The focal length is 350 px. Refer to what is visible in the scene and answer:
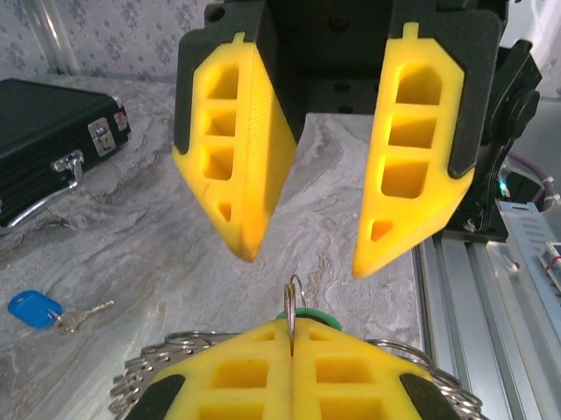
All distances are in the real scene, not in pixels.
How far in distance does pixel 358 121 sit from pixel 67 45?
659 millimetres

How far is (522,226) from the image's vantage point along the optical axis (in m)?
0.346

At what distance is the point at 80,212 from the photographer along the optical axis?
0.357 m

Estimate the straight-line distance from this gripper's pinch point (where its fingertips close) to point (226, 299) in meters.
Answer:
0.193

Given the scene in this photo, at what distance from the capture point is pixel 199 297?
0.908 ft

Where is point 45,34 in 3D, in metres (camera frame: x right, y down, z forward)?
(-0.500, -0.368, 0.709)

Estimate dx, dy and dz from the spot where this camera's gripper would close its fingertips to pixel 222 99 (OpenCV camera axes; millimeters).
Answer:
(-21, -70, 16)

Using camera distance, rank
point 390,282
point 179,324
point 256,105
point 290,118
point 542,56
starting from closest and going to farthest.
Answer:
1. point 256,105
2. point 290,118
3. point 179,324
4. point 390,282
5. point 542,56

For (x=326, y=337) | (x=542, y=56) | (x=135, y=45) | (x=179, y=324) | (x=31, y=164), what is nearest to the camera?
(x=326, y=337)

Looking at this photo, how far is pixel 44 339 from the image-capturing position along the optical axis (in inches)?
9.75

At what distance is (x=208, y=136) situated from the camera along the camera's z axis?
0.333 ft

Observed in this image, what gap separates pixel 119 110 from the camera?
423 millimetres

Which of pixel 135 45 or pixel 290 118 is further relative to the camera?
pixel 135 45

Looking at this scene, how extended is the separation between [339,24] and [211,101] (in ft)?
0.162

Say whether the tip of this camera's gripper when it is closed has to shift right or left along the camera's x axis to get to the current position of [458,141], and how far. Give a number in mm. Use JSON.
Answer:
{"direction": "right", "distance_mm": 41}

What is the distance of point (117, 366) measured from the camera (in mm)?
233

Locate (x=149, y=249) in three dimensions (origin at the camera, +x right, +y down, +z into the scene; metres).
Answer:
(-0.125, 0.036, 0.317)

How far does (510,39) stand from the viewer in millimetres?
541

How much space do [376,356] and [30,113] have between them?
460 mm

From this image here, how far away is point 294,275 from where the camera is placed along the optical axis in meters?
0.287

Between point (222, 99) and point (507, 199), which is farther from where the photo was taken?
point (507, 199)

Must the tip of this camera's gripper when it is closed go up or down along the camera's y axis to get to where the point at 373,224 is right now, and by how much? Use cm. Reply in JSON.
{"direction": "up", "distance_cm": 3.1}

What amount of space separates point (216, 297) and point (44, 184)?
231 mm

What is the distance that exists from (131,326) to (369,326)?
179 millimetres

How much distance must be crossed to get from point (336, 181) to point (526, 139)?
302 millimetres

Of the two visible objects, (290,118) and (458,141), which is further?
(290,118)

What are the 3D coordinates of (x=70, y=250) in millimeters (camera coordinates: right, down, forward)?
(-198, 37, 315)
